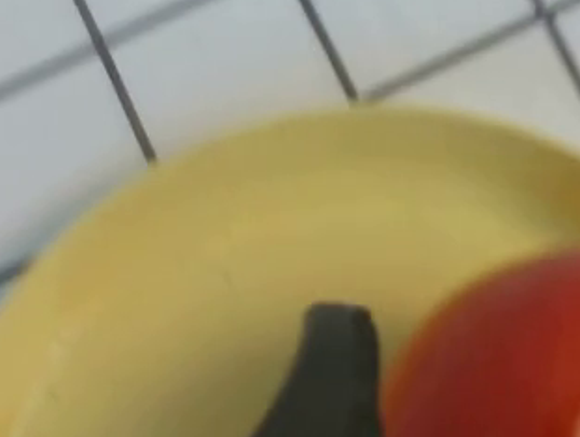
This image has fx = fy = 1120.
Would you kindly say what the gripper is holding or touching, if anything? The dark gripper finger is right beside a smooth, rounded red object and may be touching it, but it isn't clear whether it is holding it.
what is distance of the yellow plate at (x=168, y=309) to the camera 0.253m
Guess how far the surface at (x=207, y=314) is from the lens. 0.252m
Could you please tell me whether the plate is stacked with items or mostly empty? Mostly empty in view
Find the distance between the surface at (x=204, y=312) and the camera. 0.252m
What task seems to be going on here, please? The gripper seems to be placing a red object on a yellow plate or picking it up from there.
